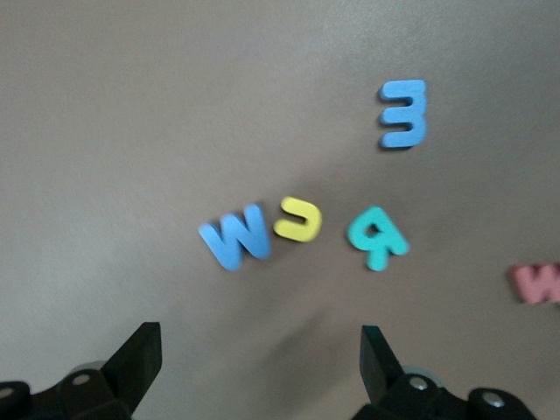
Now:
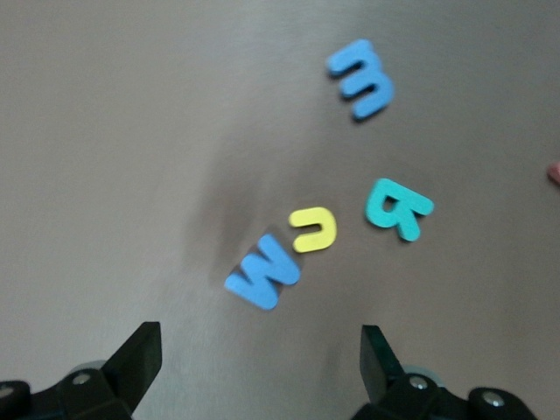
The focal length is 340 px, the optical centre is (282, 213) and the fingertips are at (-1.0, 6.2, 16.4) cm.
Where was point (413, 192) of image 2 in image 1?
[395, 231]
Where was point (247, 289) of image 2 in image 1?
[216, 243]
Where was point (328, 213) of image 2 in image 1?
[318, 213]
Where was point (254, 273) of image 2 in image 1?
[229, 232]
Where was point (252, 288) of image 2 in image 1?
[221, 244]
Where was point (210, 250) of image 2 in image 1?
[199, 194]
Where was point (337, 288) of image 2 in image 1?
[294, 280]
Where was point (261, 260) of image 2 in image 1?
[240, 224]
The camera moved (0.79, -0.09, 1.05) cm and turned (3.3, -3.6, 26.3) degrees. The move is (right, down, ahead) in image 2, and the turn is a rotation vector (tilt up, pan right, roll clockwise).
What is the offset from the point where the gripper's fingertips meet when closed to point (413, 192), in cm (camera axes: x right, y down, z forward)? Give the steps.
In image 1: (395, 231)
Lens distortion: small
Corrected for the turn = (395, 231) rotated by (-3.3, 3.6, -26.3) degrees = (419, 192)
Disparity in x = 419 − 413 = 6 px, too small to triangulate
Depth ≈ 18.7 cm
Right of the camera = (x − centre x) × depth / focal length = (413 − 282) × 18.7 / 340 = 7.2 cm
Down from the camera = (y − centre y) × depth / focal length = (192 − 213) × 18.7 / 340 = -1.2 cm
Offset = (right, down, depth) − fingertips = (7.2, -1.2, 18.7) − (-1.0, 6.2, 16.4) = (8.2, -7.4, 2.3) cm
Would the fingertips close on that exact spot? no
